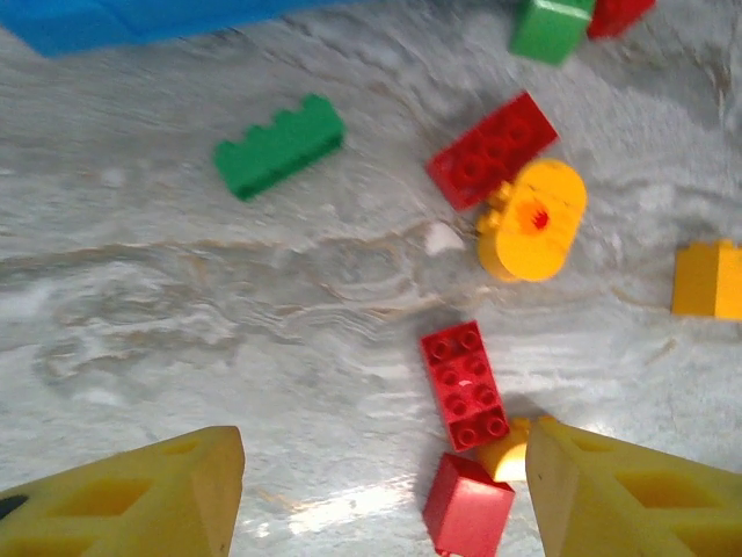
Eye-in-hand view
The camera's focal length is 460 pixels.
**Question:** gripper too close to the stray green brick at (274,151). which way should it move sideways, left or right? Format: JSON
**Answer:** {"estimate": "right"}

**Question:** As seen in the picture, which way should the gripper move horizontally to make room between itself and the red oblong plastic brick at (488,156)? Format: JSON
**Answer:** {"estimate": "left"}

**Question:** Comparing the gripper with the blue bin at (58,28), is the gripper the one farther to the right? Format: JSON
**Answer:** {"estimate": true}

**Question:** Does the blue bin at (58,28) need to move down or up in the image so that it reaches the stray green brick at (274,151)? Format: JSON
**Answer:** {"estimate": "down"}

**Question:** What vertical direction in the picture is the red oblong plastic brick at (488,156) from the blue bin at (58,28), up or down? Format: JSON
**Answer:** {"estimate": "down"}

